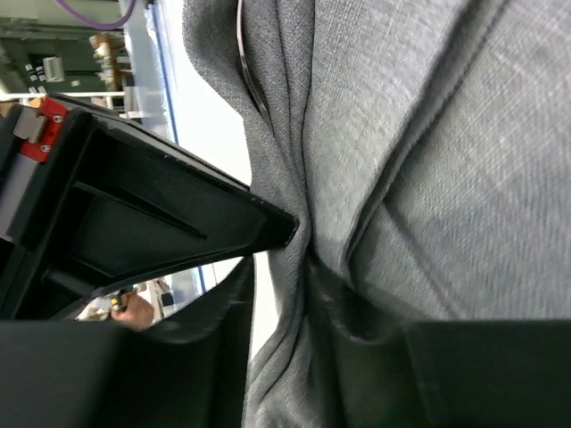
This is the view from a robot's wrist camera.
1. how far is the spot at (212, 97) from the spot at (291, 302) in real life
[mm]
That's roughly 177 mm.
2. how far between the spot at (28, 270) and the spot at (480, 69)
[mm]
Somewhere around 148 mm.
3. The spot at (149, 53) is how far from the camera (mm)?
I'd estimate 509 mm.
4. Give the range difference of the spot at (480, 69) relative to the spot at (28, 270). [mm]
Roughly -50 mm.
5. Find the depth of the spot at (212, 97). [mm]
Approximately 258 mm.
